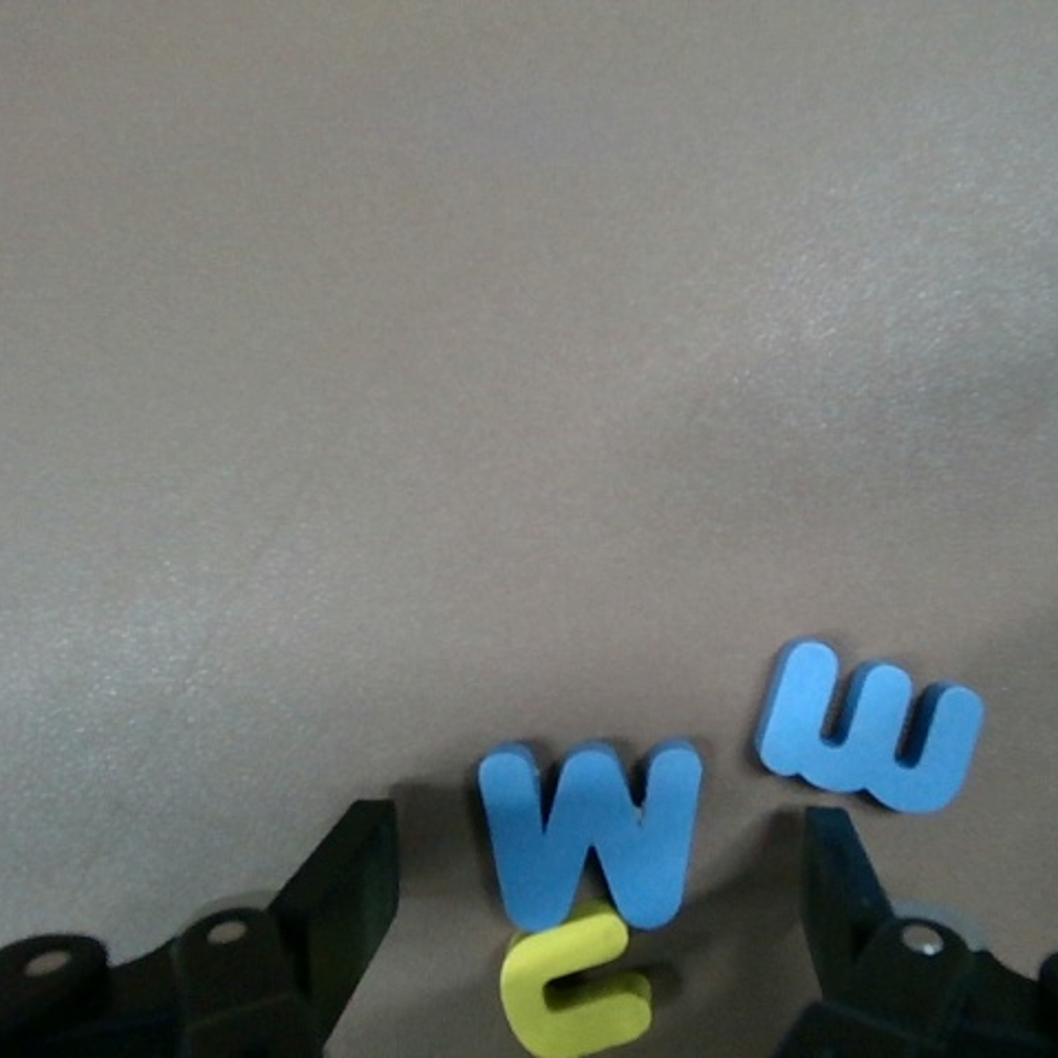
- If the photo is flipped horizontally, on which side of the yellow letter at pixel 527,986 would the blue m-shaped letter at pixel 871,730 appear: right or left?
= left
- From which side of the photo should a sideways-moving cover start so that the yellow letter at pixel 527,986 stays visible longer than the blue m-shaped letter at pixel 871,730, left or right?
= right
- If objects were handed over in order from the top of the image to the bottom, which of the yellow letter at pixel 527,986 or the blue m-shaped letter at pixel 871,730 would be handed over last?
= the yellow letter
